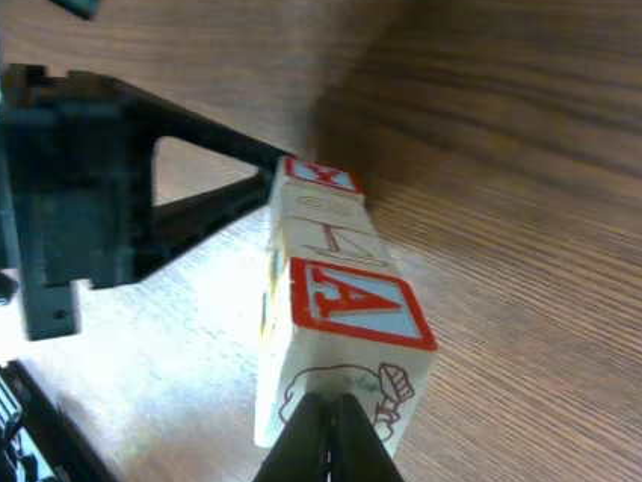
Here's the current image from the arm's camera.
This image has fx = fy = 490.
[request] What depth does the camera see the point at x=295, y=467 at? Use centimeters. Reply in plain English.
[reply] It's about 6.5cm away.
[request] How far does the point at x=295, y=467 sit from the point at x=372, y=18? Use centimeters. Reply in plain English.
[reply] That's roughly 17.1cm.
[request] How far away from the viewer does the point at x=114, y=142 sit? Use centimeters. Reply in plain English.
[reply] It's about 12.9cm away.
[request] What depth does the camera see the point at x=372, y=18 at? Use centimeters. Reply in plain English.
[reply] Maybe 18.9cm.
